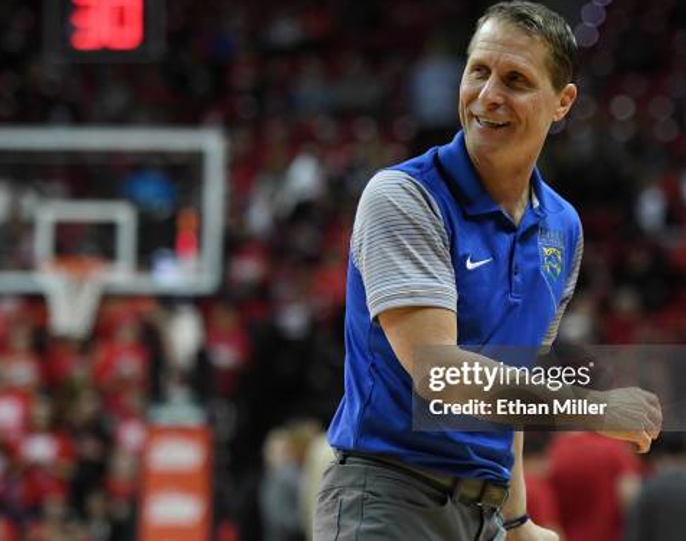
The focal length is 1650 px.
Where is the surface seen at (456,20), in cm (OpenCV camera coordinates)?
(165, -364, 2414)

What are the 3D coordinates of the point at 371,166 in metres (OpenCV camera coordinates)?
(0.32, -1.19, 18.93)

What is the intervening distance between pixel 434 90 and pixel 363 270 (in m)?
16.9

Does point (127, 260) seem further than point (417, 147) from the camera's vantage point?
No

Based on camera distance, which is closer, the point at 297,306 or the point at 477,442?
the point at 477,442

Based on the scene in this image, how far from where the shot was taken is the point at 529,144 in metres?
3.24

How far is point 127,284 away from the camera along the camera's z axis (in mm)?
16159

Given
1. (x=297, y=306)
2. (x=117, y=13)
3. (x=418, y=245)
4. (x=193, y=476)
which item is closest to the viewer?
(x=418, y=245)

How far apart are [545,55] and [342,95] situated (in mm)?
19055

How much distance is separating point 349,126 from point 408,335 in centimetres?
1862

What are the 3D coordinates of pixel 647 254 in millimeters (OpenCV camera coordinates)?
(3171, -165, 17207)

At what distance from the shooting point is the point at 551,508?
8.92 metres

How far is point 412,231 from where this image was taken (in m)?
3.07

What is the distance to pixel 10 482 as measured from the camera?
1233cm

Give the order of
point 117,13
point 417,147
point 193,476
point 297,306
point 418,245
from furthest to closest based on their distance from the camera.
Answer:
1. point 417,147
2. point 297,306
3. point 117,13
4. point 193,476
5. point 418,245

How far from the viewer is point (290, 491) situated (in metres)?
10.2

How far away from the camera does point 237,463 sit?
13930mm

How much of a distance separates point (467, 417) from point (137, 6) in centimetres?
1093

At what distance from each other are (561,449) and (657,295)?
7556mm

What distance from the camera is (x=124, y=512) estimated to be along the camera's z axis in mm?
11262

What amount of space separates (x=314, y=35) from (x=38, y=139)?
7314 millimetres

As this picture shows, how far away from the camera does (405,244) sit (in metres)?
3.05

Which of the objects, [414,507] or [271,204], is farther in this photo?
[271,204]
